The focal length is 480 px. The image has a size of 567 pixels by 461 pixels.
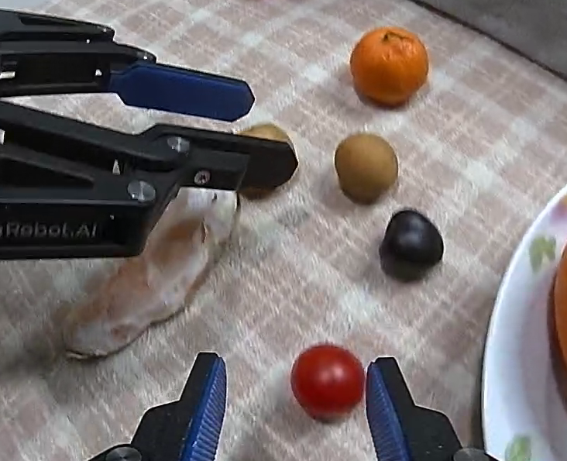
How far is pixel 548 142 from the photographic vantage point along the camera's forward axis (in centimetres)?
19.6

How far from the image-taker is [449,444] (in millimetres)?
83

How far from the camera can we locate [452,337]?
163 mm

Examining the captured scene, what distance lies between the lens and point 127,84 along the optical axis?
167 mm

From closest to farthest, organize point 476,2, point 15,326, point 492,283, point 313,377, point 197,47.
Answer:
point 313,377 → point 492,283 → point 15,326 → point 476,2 → point 197,47

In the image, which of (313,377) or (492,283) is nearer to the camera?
(313,377)

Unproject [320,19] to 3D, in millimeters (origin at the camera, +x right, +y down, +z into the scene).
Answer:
(21, -122, 256)

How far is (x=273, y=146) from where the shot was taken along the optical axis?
15.9cm

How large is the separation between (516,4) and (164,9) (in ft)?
0.710

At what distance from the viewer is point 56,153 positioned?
11.4cm

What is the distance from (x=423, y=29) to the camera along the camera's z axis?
0.791 feet

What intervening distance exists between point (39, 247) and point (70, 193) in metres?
0.015

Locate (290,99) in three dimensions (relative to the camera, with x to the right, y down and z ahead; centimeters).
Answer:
(0.4, -6.4, 22.9)

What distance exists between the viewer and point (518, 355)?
130 millimetres

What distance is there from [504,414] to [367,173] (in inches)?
4.04

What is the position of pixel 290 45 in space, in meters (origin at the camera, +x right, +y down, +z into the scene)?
(0.003, -0.102, 0.249)

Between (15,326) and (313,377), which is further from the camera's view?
(15,326)

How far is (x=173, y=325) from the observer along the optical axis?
0.181m

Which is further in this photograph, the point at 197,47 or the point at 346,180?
the point at 197,47

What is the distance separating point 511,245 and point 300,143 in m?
0.103

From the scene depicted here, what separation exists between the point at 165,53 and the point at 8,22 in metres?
0.125

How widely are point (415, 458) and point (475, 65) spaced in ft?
0.681

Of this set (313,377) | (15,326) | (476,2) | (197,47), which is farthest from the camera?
(197,47)
